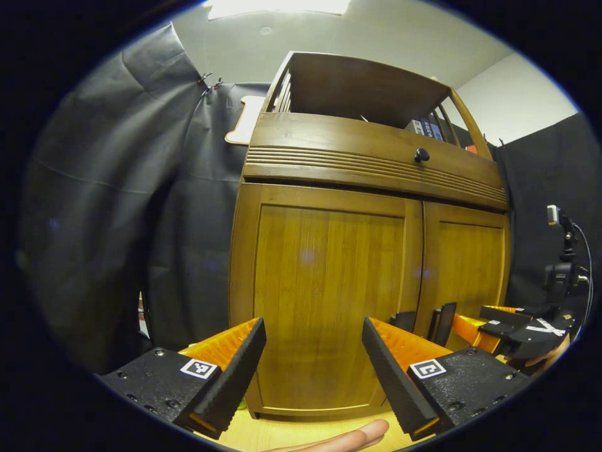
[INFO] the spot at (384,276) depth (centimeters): 24.4
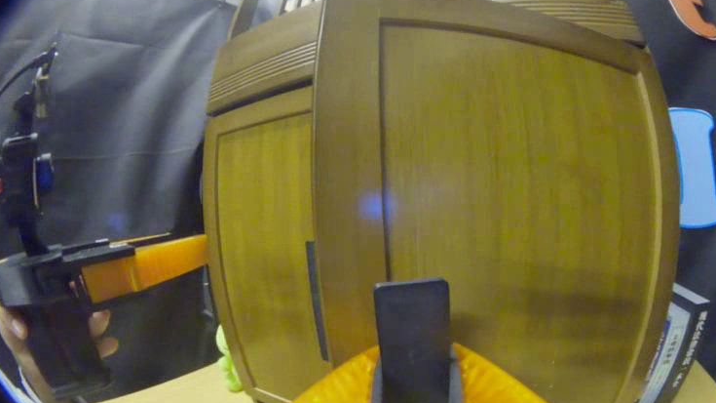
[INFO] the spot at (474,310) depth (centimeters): 13.0
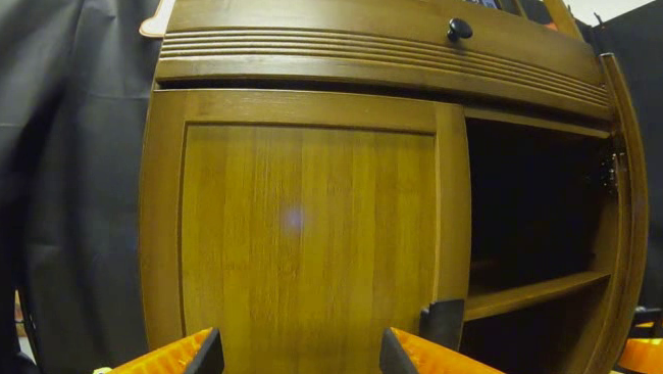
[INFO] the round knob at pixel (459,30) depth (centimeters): 26.0
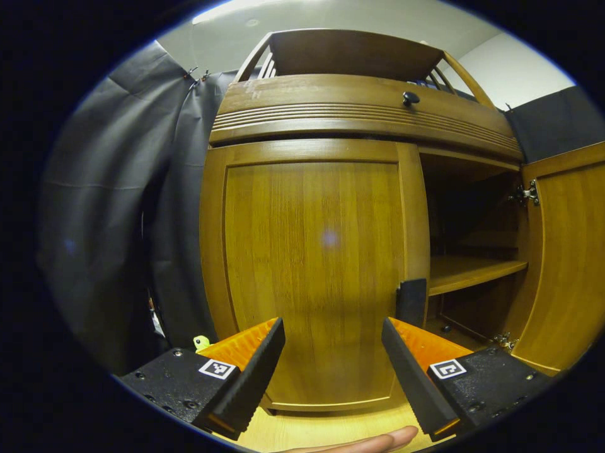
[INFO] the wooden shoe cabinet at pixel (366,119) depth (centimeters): 20.9
